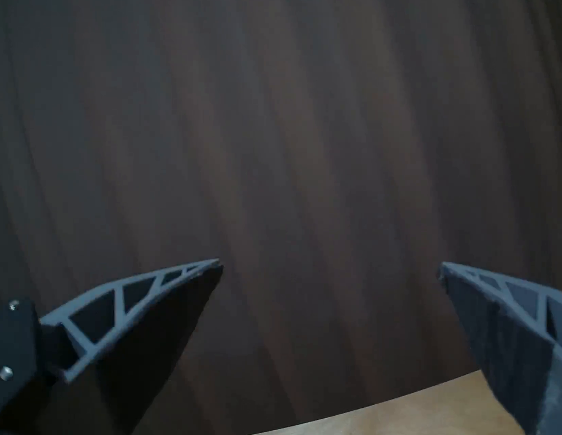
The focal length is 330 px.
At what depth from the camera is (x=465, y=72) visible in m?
0.71

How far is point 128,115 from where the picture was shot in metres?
0.84

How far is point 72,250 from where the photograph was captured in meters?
0.95

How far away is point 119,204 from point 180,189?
0.580 ft

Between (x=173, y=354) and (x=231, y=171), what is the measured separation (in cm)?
77.1

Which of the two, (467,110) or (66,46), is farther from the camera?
(66,46)

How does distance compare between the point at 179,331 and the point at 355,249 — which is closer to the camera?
the point at 179,331

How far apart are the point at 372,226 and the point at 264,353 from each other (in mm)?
469

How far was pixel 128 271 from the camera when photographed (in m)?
0.94

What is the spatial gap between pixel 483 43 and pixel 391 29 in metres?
0.24

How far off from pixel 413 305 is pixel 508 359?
2.905ft

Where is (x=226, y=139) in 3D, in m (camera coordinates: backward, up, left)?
(-0.821, 0.191, 0.138)

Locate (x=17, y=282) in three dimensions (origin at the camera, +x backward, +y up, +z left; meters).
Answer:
(-0.992, -0.213, 0.816)

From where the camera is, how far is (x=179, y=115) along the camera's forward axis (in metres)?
0.82

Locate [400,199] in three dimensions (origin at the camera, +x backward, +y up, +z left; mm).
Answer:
(-808, 41, -298)

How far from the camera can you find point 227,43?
0.77 metres

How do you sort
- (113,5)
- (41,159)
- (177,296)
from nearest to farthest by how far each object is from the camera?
(177,296)
(113,5)
(41,159)

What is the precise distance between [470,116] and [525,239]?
14.81 inches

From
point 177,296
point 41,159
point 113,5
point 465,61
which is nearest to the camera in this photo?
point 177,296

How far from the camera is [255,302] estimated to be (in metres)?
0.92

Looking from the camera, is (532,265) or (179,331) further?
(532,265)

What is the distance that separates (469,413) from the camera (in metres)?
0.29

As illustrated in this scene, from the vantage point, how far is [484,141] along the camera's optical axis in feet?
2.46
